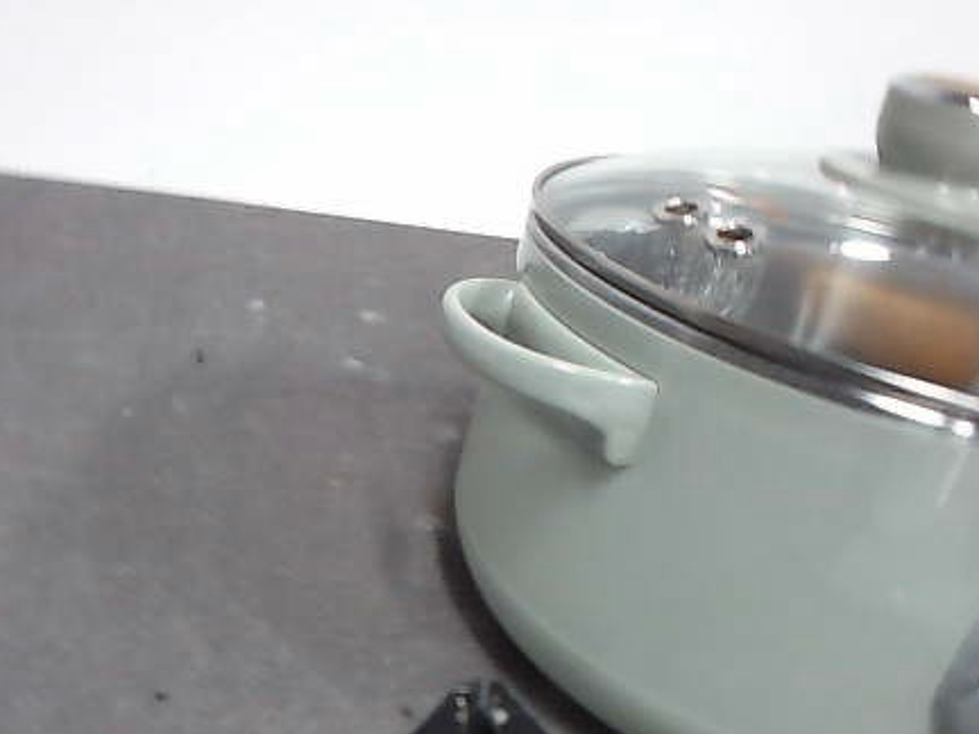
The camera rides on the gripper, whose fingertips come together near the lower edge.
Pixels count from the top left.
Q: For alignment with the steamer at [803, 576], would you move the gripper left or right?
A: Right
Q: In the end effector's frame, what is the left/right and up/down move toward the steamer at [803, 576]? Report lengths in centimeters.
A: Right: 7.7 centimeters, then down: 2.9 centimeters
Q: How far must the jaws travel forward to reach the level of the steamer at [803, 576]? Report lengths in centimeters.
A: 10.8 centimeters
